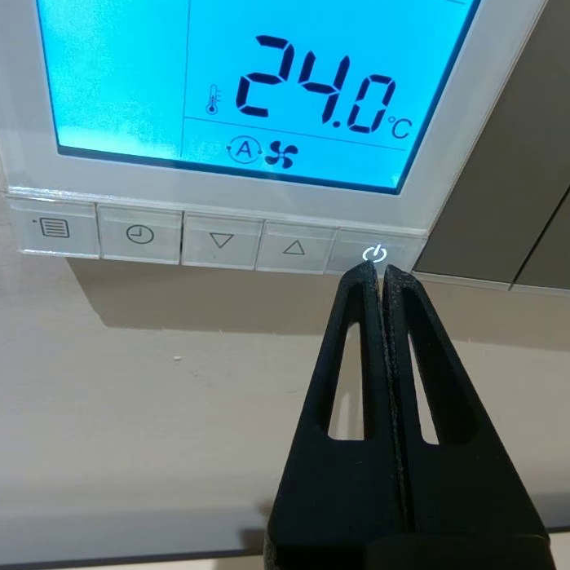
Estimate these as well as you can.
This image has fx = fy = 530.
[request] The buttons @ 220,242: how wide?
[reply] 1.6 centimetres.
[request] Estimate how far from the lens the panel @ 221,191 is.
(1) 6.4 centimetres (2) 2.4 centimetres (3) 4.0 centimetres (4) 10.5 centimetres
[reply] (4)
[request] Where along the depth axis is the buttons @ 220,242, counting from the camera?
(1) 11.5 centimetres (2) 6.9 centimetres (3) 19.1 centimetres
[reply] (1)
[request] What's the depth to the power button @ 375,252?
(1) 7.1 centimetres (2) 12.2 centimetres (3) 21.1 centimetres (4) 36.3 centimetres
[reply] (2)
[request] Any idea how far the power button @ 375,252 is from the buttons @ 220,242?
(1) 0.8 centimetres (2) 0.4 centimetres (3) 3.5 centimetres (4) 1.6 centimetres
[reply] (3)
